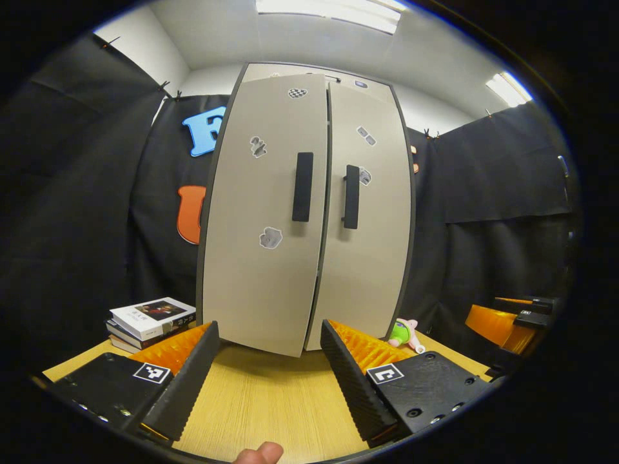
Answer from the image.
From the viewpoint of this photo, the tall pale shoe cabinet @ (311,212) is 0.375 meters away.
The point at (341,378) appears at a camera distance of 0.093 meters.
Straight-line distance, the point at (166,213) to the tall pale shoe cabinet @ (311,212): 0.761 meters.
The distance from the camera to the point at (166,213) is 0.768 meters.
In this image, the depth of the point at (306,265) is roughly 0.376 meters.
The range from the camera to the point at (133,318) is 0.390 meters.
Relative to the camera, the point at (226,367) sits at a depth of 0.399 meters.
